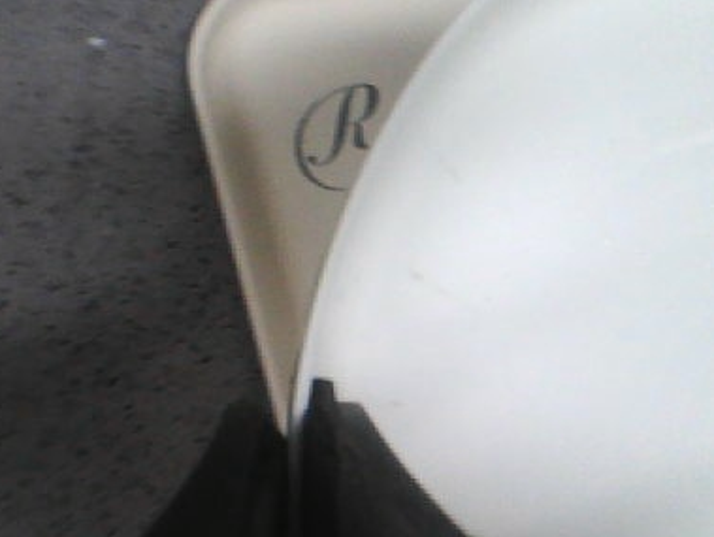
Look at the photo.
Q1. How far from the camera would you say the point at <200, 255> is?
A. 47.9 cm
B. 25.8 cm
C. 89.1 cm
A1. B.

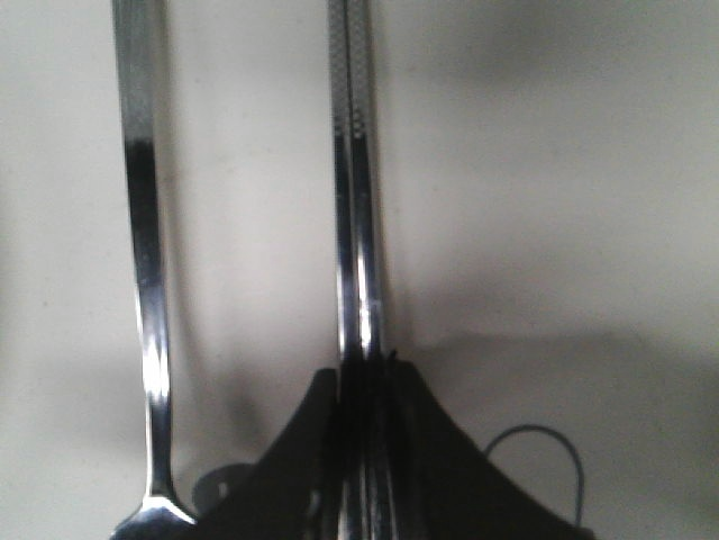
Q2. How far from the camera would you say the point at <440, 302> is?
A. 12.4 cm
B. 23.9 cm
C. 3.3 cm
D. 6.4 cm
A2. A.

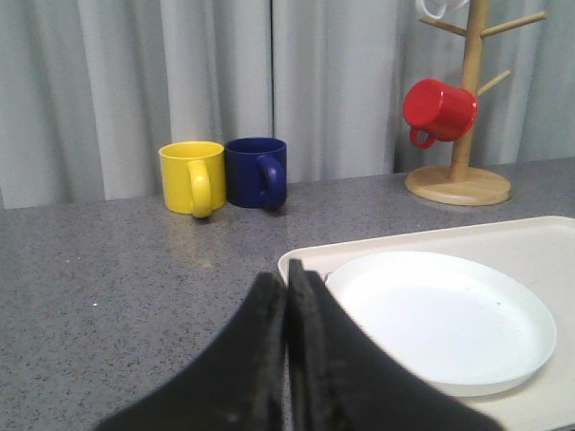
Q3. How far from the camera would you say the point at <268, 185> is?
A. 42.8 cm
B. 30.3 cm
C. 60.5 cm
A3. C.

